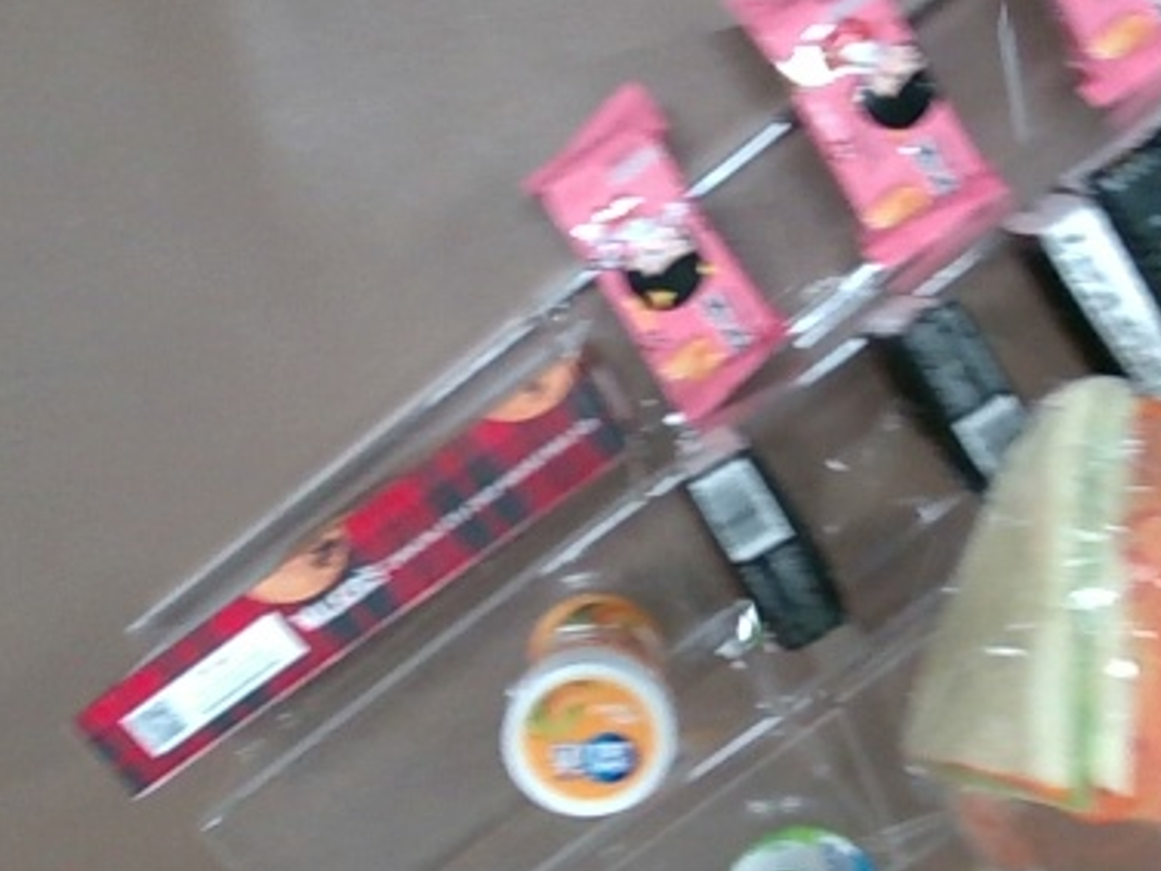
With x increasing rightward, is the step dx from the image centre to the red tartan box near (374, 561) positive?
No
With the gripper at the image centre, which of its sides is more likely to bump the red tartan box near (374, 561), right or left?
Left
